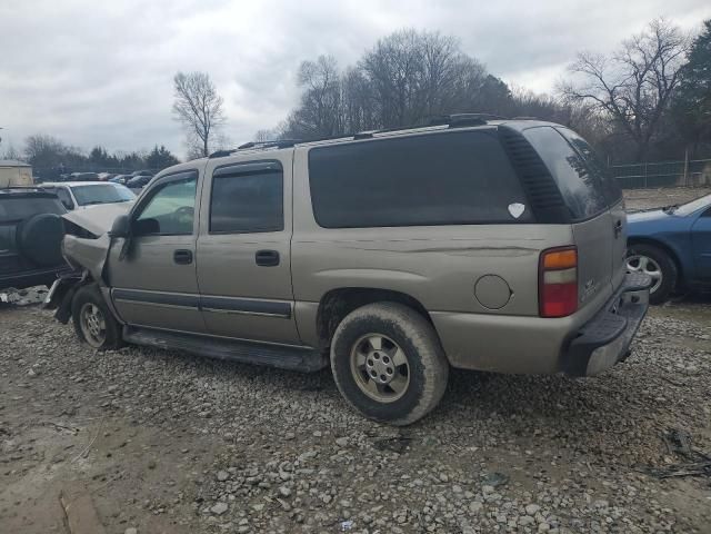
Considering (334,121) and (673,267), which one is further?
(334,121)

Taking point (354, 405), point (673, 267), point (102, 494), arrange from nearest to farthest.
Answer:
point (102, 494)
point (354, 405)
point (673, 267)

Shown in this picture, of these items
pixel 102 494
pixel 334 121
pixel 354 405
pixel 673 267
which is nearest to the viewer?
pixel 102 494

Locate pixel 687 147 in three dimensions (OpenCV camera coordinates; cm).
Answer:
(2327, -838, 3728)

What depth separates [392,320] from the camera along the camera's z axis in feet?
10.9

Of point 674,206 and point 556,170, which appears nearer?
point 556,170

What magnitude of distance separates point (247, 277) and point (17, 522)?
6.42 feet

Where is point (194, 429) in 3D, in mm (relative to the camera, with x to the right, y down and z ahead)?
(-1096, 1111, 3627)

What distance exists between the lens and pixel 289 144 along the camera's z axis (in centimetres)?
408

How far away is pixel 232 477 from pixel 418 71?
63.8m

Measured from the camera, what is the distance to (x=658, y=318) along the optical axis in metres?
5.55

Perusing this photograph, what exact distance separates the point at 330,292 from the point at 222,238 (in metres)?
1.04

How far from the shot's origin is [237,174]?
13.4 ft

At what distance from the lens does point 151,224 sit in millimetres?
4582

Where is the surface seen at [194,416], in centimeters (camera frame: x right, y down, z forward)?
(-116, 108, 383)

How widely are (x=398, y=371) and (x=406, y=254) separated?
776 mm

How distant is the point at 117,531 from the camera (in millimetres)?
2664

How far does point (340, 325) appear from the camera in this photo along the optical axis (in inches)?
140

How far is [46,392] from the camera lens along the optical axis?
445 cm

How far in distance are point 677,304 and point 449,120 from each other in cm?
436

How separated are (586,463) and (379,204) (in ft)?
6.30

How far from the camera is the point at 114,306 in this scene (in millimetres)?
5051

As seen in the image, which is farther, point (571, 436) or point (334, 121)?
point (334, 121)
